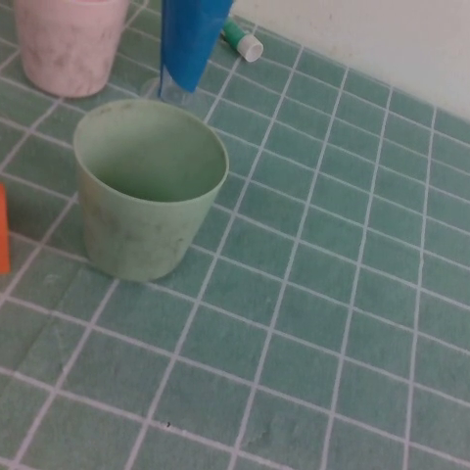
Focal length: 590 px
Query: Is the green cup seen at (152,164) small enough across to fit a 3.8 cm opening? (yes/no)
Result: No.
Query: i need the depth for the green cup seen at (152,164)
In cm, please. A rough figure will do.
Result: Roughly 36 cm.
